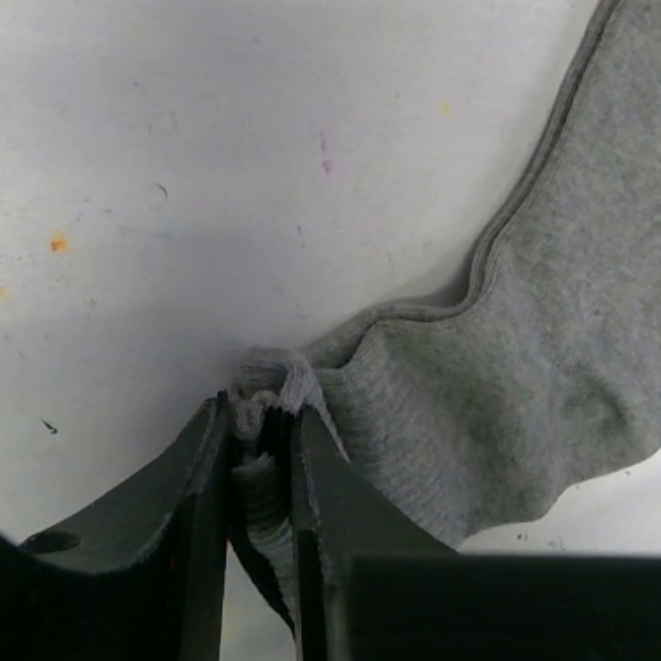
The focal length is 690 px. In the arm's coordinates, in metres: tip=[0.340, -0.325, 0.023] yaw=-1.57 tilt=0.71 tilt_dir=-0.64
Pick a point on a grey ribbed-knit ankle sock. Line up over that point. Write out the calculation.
Grey ribbed-knit ankle sock: at (479, 405)
Going straight down, the gripper lands at: (264, 417)
Error right in the image ≈ 0.063 m
Error up in the image ≈ -0.011 m
Image right, in the arm's axes = (cos(yaw), sin(yaw)) = (cos(-1.57), sin(-1.57)) = (0.001, -1.000)
Image up, in the arm's axes = (-sin(yaw), cos(yaw)) = (1.000, 0.001)
Move = error right × image right + error up × image up = 0.063 × (0.001, -1.000) + (-0.011) × (1.000, 0.001) = (-0.011, -0.063) m
New position = tip + move = (0.340, -0.325) + (-0.011, -0.063) = (0.329, -0.388) m
Distance to move = √((-0.011)² + (-0.063)²) = 0.064 m
Already lined up (within 0.02 m)? 0.064 ≥ 0.02, so no
